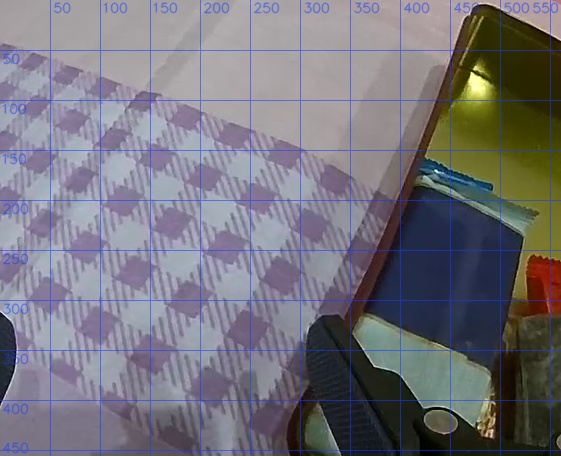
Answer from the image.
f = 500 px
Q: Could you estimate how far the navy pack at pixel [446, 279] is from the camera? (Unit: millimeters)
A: 169
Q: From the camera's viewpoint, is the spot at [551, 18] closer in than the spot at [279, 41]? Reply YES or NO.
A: NO
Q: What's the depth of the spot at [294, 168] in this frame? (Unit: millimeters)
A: 225
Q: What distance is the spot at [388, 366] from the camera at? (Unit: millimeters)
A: 151
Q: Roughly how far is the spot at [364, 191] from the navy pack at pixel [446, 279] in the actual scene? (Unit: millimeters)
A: 68
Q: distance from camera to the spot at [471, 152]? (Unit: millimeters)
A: 243
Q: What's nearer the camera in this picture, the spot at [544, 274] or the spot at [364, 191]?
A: spot at [544, 274]
